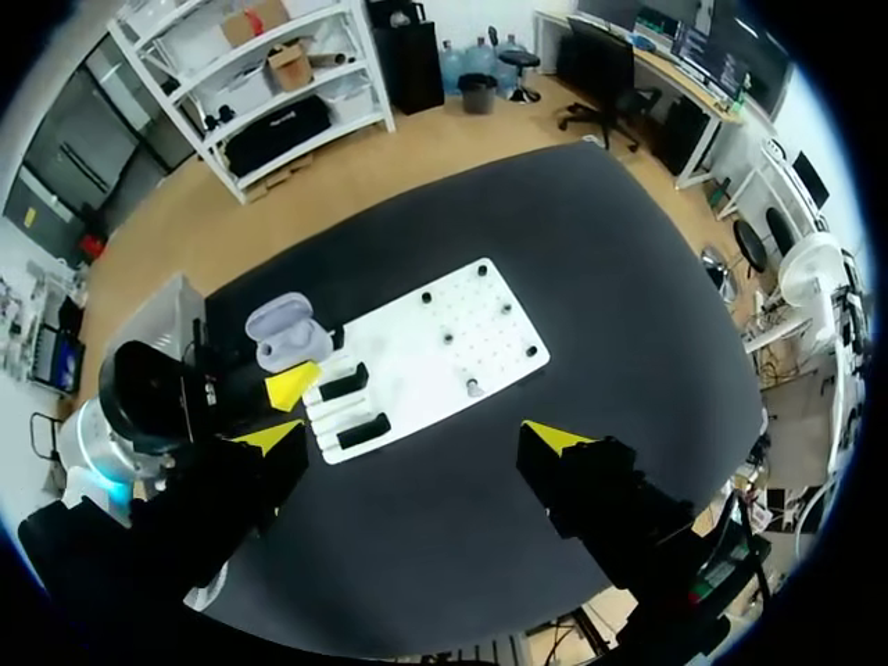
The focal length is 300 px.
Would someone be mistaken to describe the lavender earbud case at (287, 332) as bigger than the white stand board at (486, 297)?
yes

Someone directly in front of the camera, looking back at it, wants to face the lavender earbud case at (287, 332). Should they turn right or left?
right

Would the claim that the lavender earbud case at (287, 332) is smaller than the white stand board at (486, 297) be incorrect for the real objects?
no

